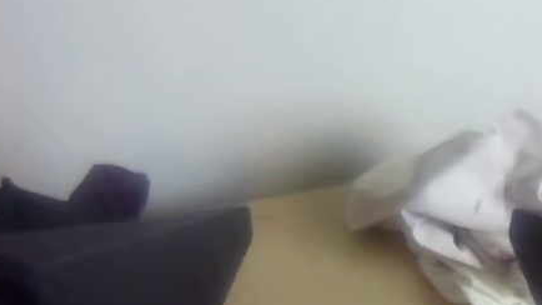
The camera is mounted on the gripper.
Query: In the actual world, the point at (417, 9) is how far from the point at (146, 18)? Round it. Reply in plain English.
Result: That's roughly 0.40 m.
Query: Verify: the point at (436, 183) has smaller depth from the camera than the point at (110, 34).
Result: Yep
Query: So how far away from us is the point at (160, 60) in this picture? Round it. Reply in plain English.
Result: 0.62 m from the camera.
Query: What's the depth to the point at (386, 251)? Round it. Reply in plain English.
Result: Close to 0.46 m.
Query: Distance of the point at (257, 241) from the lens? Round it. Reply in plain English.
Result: Depth: 0.52 m.
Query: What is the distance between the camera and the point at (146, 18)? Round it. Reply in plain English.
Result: Roughly 0.59 m.
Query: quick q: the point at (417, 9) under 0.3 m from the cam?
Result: Nope
